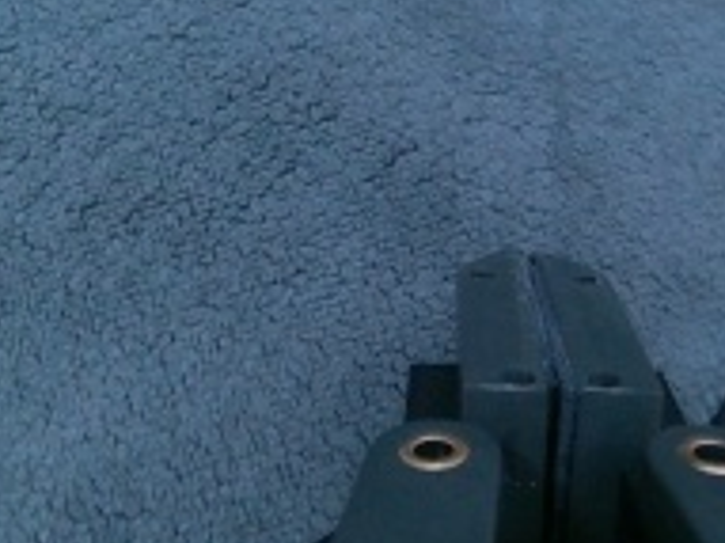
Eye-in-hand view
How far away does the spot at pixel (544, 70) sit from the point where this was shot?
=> 5 in.
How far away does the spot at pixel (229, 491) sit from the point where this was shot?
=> 4 in.
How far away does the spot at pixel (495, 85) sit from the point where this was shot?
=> 5 in.
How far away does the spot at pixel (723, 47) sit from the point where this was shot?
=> 5 in.
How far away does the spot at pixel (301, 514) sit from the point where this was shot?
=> 4 in.
